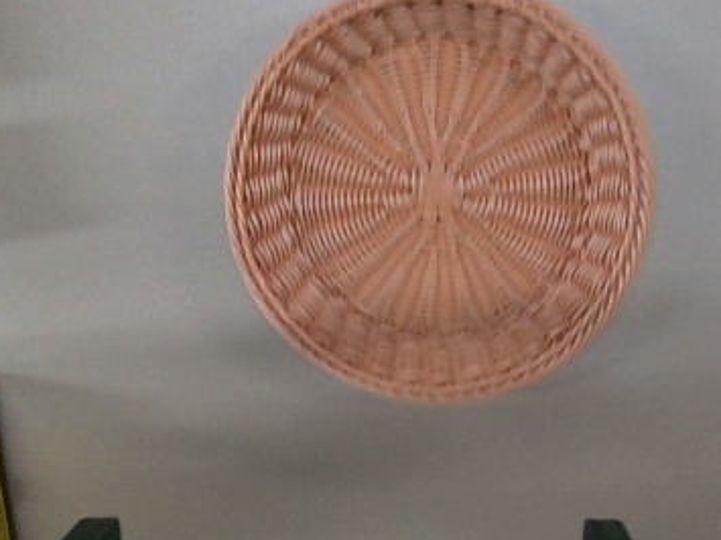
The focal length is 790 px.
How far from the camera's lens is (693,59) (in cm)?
55.3

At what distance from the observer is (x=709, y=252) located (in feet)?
1.89

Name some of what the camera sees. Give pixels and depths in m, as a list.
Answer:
- round reddish-brown basket (439,185): 0.576 m

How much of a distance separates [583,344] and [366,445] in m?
0.20

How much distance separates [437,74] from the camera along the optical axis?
563mm

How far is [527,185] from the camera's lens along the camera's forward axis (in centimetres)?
56.7

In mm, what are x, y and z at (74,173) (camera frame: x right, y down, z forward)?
(-217, -73, 617)

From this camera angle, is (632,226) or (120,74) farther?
(120,74)

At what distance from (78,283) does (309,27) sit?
27.4 cm

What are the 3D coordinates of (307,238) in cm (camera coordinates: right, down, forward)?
(-3.8, -2.4, 59.5)

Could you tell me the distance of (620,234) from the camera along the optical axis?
20.97 inches

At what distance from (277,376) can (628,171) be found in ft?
1.01

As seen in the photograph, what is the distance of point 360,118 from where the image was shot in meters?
0.57

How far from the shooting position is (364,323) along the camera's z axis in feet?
1.96

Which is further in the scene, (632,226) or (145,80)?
(145,80)

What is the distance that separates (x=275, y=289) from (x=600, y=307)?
9.06 inches

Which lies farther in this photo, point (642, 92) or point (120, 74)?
point (120, 74)

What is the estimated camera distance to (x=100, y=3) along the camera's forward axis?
1.943ft
